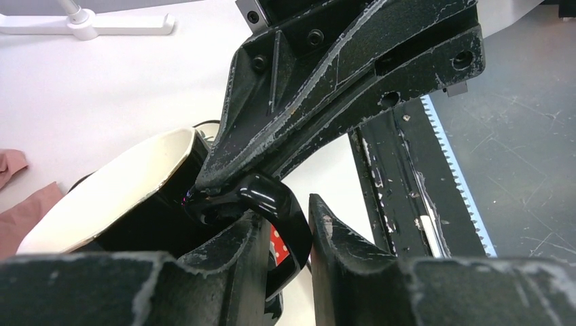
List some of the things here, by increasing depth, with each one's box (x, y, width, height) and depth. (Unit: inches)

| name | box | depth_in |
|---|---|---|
| brown cloth | [0, 182, 63, 78] | 16.0 |
| brown cloth | [0, 149, 28, 40] | 17.2 |
| white plastic stand | [0, 0, 175, 40] | 21.9 |

